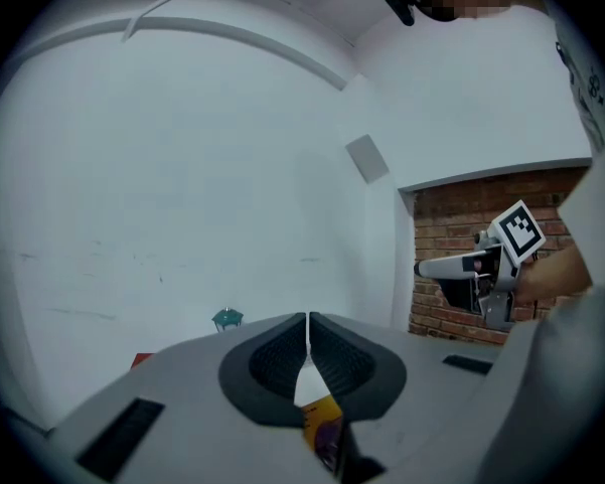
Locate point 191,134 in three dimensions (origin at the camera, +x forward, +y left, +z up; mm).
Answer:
(345, 341, 330)

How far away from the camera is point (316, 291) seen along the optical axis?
579mm

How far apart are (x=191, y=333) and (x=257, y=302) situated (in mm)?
220

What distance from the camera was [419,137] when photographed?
529mm

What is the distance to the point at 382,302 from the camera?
0.666 meters

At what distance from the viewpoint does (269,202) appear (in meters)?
0.485

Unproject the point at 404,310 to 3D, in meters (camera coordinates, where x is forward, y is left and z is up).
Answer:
(0.688, -0.544, -0.370)

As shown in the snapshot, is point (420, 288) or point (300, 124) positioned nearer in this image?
point (300, 124)

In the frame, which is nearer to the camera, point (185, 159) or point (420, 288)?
point (185, 159)

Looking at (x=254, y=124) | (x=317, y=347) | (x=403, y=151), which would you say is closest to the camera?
(x=317, y=347)

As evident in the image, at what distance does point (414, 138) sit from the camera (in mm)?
550

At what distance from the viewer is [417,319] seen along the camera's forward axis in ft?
2.165

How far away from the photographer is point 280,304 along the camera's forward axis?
497 mm

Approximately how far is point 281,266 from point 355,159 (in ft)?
2.161

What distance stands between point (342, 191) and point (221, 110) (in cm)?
58.9

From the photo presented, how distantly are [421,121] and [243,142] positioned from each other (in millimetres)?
824

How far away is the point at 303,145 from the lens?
563mm

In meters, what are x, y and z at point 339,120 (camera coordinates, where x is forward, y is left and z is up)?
(0.697, -0.208, 0.680)

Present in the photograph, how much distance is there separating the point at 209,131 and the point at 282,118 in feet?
0.970

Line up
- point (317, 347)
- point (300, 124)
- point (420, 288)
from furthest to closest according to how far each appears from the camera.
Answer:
point (420, 288) → point (300, 124) → point (317, 347)

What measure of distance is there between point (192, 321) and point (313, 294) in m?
0.418

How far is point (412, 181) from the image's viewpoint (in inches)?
23.20

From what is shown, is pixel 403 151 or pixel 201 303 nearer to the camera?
pixel 201 303
